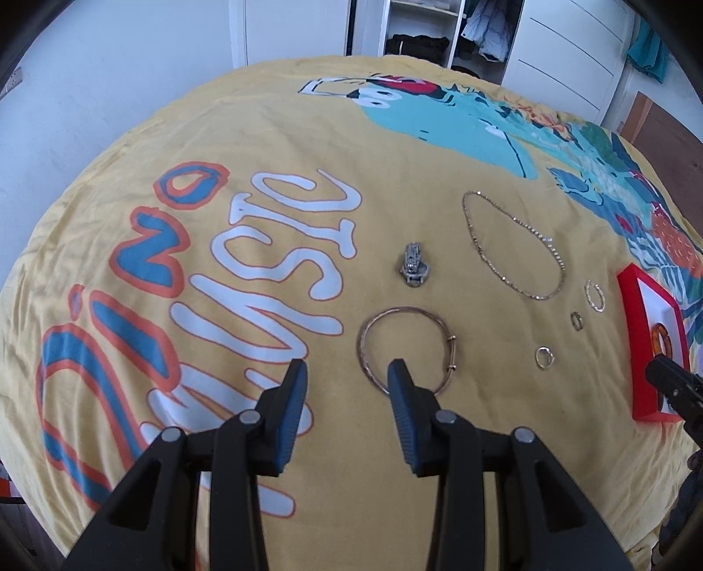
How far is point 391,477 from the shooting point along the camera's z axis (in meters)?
0.128

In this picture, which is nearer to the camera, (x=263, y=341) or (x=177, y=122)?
(x=263, y=341)

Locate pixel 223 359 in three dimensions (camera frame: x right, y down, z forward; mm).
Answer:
(-77, 39, 152)

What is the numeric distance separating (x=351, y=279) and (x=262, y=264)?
68 millimetres

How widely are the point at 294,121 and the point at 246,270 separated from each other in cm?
27.6

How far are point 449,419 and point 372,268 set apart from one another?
0.484ft

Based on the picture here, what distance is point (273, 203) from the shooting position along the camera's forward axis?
0.231 meters

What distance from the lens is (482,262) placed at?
0.731ft

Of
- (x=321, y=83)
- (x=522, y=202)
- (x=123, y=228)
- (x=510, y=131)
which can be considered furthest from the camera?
(x=321, y=83)

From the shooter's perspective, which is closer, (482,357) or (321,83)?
(482,357)

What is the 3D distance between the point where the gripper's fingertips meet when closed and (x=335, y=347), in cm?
4.1

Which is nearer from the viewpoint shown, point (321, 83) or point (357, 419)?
point (357, 419)

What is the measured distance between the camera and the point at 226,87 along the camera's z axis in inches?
19.02

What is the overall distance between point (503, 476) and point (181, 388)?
16.8cm

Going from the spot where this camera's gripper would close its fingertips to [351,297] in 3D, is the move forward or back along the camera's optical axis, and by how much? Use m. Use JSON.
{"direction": "forward", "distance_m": 0.063}

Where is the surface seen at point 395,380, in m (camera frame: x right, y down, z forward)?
(0.018, 0.033, 0.101)

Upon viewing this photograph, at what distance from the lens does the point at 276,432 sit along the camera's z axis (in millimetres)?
72

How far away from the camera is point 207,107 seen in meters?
0.392

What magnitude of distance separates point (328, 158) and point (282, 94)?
0.304m

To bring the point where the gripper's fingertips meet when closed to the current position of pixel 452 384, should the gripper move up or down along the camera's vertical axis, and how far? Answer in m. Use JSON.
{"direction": "down", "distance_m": 0.024}

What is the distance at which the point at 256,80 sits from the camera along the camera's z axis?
1.655 feet

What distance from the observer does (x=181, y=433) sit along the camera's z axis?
0.065 metres

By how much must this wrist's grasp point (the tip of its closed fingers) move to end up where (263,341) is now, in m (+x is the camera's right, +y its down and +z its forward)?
(-0.053, -0.006, 0.033)

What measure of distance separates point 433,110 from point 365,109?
148 millimetres

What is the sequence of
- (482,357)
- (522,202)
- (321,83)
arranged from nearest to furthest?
1. (482,357)
2. (522,202)
3. (321,83)

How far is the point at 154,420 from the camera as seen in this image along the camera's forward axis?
122 millimetres

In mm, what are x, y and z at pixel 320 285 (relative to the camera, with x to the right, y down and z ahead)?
(-20, -8, 195)
